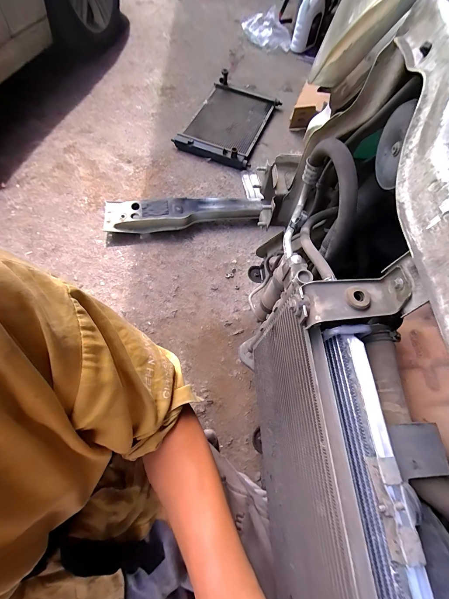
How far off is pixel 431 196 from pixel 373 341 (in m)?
0.19

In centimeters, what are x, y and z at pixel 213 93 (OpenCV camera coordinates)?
(-6.7, -124.0, 158.3)

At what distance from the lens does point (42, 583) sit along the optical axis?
0.32 m

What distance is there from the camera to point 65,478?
21.6cm

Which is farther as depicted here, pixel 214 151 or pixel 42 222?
pixel 214 151

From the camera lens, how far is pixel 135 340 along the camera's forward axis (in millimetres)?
266

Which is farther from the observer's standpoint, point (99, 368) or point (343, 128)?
point (343, 128)

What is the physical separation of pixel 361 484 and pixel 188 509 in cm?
17.2

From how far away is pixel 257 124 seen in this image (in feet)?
4.68

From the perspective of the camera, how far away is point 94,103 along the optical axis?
1486 millimetres

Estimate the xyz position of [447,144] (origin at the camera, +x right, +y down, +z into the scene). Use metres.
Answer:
(0.138, -0.095, 0.162)

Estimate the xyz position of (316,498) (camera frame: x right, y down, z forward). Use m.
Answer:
(0.097, 0.211, 0.280)

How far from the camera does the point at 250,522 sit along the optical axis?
468 millimetres

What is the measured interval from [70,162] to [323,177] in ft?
4.32

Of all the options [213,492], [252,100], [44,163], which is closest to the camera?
[213,492]

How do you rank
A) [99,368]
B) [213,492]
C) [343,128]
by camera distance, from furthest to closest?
[343,128] → [213,492] → [99,368]

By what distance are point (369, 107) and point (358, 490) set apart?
38.8 centimetres

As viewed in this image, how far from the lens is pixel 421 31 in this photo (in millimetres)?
206

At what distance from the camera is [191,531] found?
9.95 inches

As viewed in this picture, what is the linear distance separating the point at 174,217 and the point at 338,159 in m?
0.84

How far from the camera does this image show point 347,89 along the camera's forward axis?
0.29m

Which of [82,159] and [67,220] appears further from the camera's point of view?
[82,159]

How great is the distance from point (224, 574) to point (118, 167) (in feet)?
4.82
